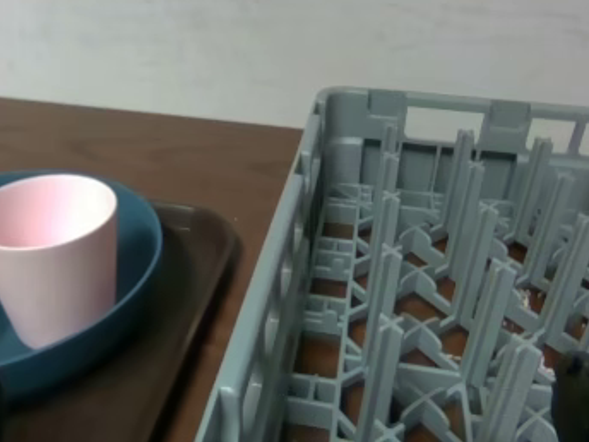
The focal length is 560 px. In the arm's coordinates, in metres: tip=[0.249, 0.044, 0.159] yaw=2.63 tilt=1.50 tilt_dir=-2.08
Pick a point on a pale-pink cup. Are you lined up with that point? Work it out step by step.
Pale-pink cup: pixel (43, 221)
Spot straight below the gripper: below the picture
Error right in the picture ≈ -0.132 m
Error up in the picture ≈ 0.210 m
Picture right, in the arm's axes = (cos(yaw), sin(yaw)) = (cos(2.63), sin(2.63)) = (-0.872, 0.490)
Picture up, in the arm's axes = (-sin(yaw), cos(yaw)) = (-0.490, -0.872)
Move = error right × picture right + error up × picture up = -0.132 × (-0.872, 0.490) + 0.210 × (-0.490, -0.872) = (0.012, -0.248) m
Goal = tip + move = (0.249, 0.044) + (0.012, -0.248) = (0.261, -0.204) m
Length of the move = √(0.012² + (-0.248)²) = 0.248 m
Lined up (within 0.02 m)? 0.248 ≥ 0.02, so no
